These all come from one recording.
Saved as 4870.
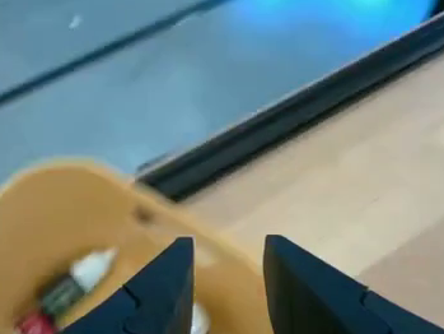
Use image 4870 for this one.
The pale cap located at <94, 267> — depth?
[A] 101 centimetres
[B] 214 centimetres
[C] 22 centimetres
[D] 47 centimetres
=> [C]
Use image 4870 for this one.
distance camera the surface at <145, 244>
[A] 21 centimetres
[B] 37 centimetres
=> [A]
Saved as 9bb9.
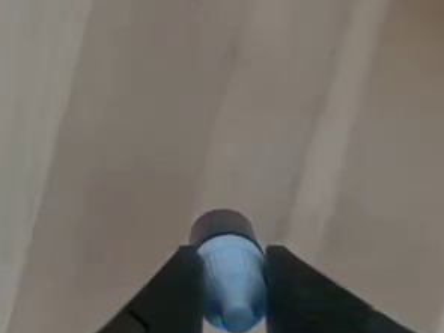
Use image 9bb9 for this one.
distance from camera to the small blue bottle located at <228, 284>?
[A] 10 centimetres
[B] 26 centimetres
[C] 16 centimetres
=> [A]
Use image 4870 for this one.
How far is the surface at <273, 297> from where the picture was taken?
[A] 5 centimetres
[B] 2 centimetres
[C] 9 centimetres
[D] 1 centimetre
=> [C]
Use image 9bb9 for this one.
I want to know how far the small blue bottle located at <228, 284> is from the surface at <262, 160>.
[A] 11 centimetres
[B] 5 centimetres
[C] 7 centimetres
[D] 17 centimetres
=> [C]
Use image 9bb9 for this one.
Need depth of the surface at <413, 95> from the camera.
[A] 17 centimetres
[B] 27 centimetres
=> [A]
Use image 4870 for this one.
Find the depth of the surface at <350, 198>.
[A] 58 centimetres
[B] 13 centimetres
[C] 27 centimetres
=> [C]
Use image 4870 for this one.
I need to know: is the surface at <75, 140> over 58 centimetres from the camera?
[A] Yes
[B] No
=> [A]
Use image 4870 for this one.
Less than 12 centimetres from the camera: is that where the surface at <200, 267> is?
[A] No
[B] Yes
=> [A]
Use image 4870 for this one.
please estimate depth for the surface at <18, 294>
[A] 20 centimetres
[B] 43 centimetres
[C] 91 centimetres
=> [A]
